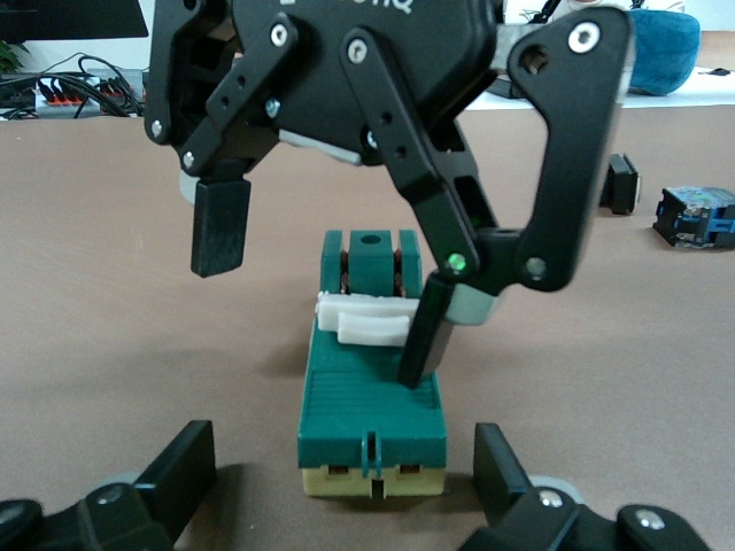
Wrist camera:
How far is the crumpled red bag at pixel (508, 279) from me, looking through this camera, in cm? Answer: Not in the image.
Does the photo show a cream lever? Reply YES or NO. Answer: YES.
